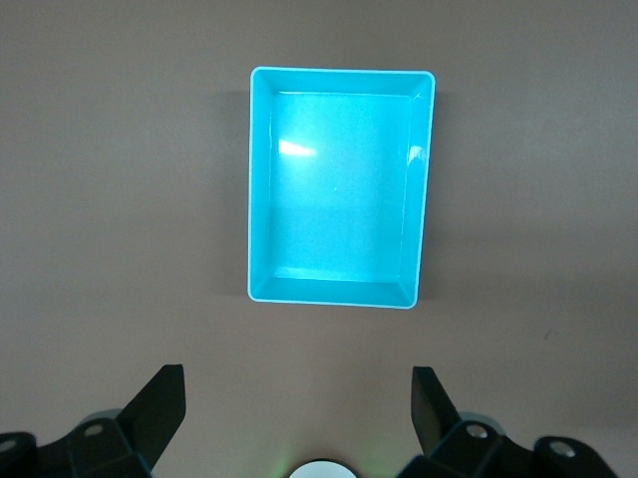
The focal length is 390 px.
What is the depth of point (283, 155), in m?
0.618
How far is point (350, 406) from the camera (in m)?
0.686
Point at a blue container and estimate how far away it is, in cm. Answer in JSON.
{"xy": [340, 136], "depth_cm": 61.0}
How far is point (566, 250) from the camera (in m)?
0.626
